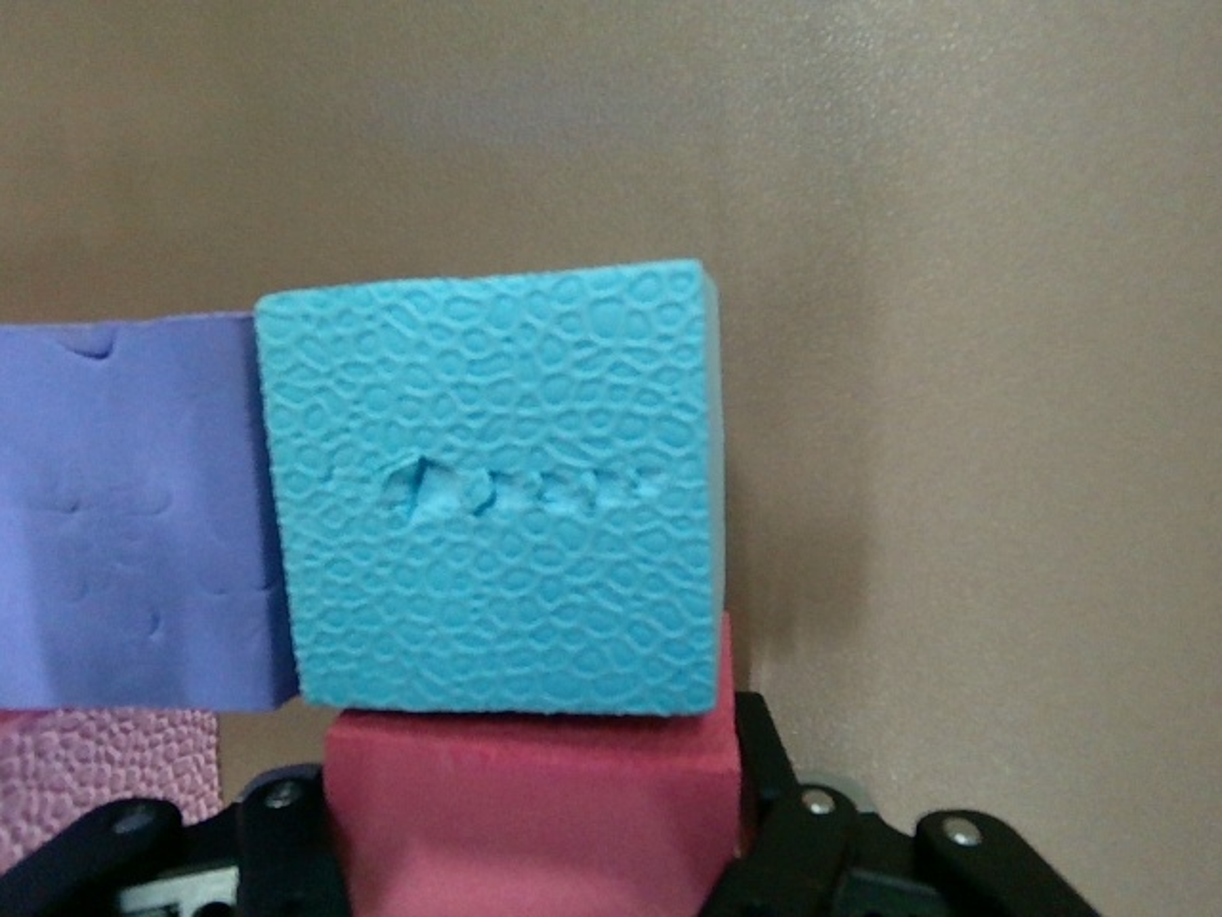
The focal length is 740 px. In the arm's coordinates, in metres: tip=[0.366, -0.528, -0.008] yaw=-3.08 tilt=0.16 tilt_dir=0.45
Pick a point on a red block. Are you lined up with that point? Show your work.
Red block: pixel (537, 805)
Where the gripper would land: (571, 745)
Gap right in the image ~ 0.008 m, after correcting for the viewing angle (in raw pixels, the point is left of the landing spot)
Gap up in the image ~ 0.024 m, after correcting for the viewing angle (in raw pixels, the point is below the landing spot)
Image right, in the arm's axes = (cos(yaw), sin(yaw)) = (cos(-3.08), sin(-3.08)) = (-0.998, -0.062)
Image up, in the arm's axes = (-sin(yaw), cos(yaw)) = (0.062, -0.998)
Move = gap right * image right + gap up * image up = 0.008 * (-0.998, -0.062) + 0.024 * (0.062, -0.998) = (-0.006, -0.024) m
Goal = tip + move = (0.366, -0.528) + (-0.006, -0.024) = (0.360, -0.552) m
Distance to move = sqrt((-0.006)**2 + (-0.024)**2) = 0.025 m
Lined up (within 0.02 m)? 0.025 >= 0.02, so no
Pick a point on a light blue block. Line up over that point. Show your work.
Light blue block: pixel (493, 509)
Where the gripper would land: (571, 745)
Gap right in the image ~ 0.005 m, after correcting for the viewing angle (in raw pixels, the point is left of the landing spot)
Gap up in the image ~ 0.066 m
Image right, in the arm's axes = (cos(yaw), sin(yaw)) = (cos(-3.08), sin(-3.08)) = (-0.998, -0.062)
Image up, in the arm's axes = (-sin(yaw), cos(yaw)) = (0.062, -0.998)
Move = gap right * image right + gap up * image up = 0.005 * (-0.998, -0.062) + 0.066 * (0.062, -0.998) = (-0.001, -0.066) m
Goal = tip + move = (0.366, -0.528) + (-0.001, -0.066) = (0.365, -0.594) m
Distance to move = sqrt((-0.001)**2 + (-0.066)**2) = 0.066 m
Lined up to begin with (within 0.02 m)? 0.066 >= 0.02, so no
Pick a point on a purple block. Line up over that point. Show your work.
Purple block: pixel (123, 509)
Where the gripper would land: (571, 745)
Gap right in the image ~ -0.052 m
Gap up in the image ~ 0.065 m
Image right, in the arm's axes = (cos(yaw), sin(yaw)) = (cos(-3.08), sin(-3.08)) = (-0.998, -0.062)
Image up, in the arm's axes = (-sin(yaw), cos(yaw)) = (0.062, -0.998)
Move = gap right * image right + gap up * image up = -0.052 * (-0.998, -0.062) + 0.065 * (0.062, -0.998) = (0.056, -0.062) m
Goal = tip + move = (0.366, -0.528) + (0.056, -0.062) = (0.422, -0.590) m
Distance to move = sqrt(0.056**2 + (-0.062)**2) = 0.084 m
Lined up to begin with (within 0.02 m)? 0.084 >= 0.02, so no
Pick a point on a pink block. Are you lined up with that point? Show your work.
Pink block: pixel (105, 755)
Where the gripper would land: (571, 745)
Gap right in the image ~ -0.088 m
Gap up in the image ~ 0.008 m
Image right, in the arm's axes = (cos(yaw), sin(yaw)) = (cos(-3.08), sin(-3.08)) = (-0.998, -0.062)
Image up, in the arm's axes = (-sin(yaw), cos(yaw)) = (0.062, -0.998)
Move = gap right * image right + gap up * image up = -0.088 * (-0.998, -0.062) + 0.008 * (0.062, -0.998) = (0.088, -0.003) m
Goal = tip + move = (0.366, -0.528) + (0.088, -0.003) = (0.454, -0.531) m
Distance to move = sqrt(0.088**2 + (-0.003)**2) = 0.088 m
Lined up (within 0.02 m)? 0.088 >= 0.02, so no
